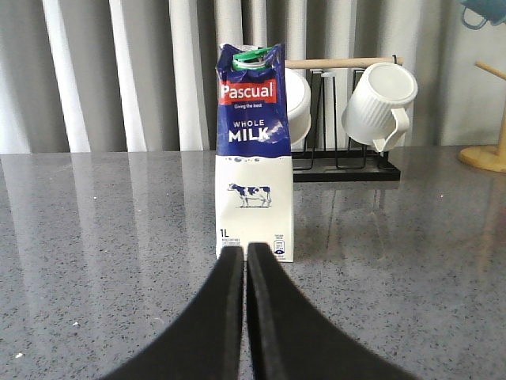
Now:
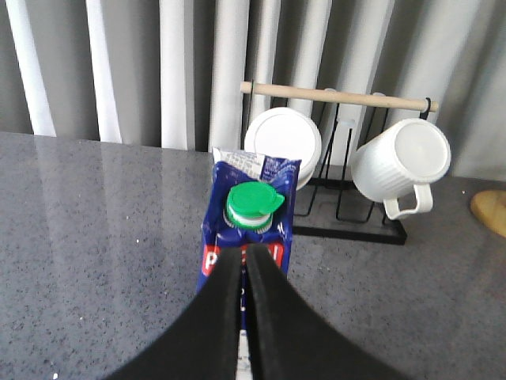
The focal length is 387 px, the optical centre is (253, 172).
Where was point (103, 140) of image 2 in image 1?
[130, 150]
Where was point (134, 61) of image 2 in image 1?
[153, 76]
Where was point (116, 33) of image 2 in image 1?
[138, 54]
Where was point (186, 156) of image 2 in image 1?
[202, 153]
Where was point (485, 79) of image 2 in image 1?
[447, 55]
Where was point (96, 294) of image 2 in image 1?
[136, 220]
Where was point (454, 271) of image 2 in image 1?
[445, 190]
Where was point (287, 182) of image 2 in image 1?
[275, 50]
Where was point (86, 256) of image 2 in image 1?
[125, 204]
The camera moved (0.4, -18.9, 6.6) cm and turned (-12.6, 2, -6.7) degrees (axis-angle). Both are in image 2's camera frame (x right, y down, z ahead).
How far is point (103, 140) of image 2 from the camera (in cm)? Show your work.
Same point in image 1: (130, 150)
Lens distortion: small
Corrected for the turn = (130, 150) rotated by (12.6, -2, 6.7) degrees = (118, 45)
Disparity in y = 45 - 140 = -95 px
Pixels from centre = 45 - 172 = -127 px
Depth = (focal length * move down - pixels from centre * move ahead) / disparity = (387 * (-18.9) - (-127) * 6.6) / (-95) = (-7314.3 - (-838.2)) / (-95) = -6476.1 / (-95) = 68.2 cm
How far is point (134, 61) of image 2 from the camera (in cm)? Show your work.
Same point in image 1: (153, 76)
Lens distortion: small
Corrected for the turn = (153, 76) rotated by (12.6, -2, 6.7) degrees = (147, -36)
Disparity in y = -36 - 61 = -97 px
Pixels from centre = -36 - 172 = -208 px
Depth = (focal length * move down - pixels from centre * move ahead) / disparity = (387 * (-18.9) - (-208) * 6.6) / (-97) = (-7314.3 - (-1372.8)) / (-97) = -5941.5 / (-97) = 61.3 cm
